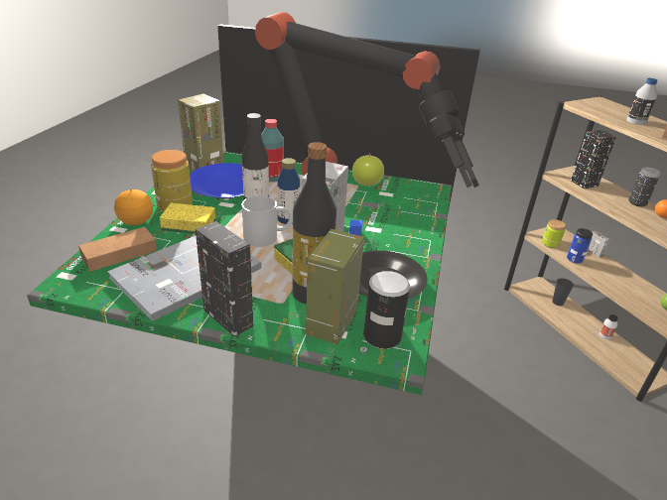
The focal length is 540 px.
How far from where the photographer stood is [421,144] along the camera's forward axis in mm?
1633

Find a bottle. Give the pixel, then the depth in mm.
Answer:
[255,160], 1191 mm

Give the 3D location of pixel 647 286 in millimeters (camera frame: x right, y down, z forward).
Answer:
(1148, 133, 2008)

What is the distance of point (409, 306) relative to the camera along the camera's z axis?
1.018 meters

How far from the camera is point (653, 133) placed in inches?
68.62

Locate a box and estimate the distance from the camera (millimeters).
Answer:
(225, 277), 861 millimeters

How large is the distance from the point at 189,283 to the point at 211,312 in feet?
0.315

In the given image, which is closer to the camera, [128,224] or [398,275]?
[398,275]

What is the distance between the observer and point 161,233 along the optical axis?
1180 mm

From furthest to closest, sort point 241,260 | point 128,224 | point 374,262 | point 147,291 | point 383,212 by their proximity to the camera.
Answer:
point 383,212, point 128,224, point 374,262, point 147,291, point 241,260

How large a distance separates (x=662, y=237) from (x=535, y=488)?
885 millimetres

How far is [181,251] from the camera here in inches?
43.21

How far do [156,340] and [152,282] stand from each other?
112.9cm

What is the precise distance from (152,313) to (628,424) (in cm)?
166.9

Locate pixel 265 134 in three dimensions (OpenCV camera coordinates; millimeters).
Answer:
(-173, -292, 1353)

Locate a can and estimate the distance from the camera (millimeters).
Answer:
(386, 310), 866 millimeters

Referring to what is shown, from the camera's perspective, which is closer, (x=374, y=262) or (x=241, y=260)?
(x=241, y=260)

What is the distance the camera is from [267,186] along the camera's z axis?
124.8 centimetres

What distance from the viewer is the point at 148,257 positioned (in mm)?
1074

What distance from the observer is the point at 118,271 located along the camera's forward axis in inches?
40.58
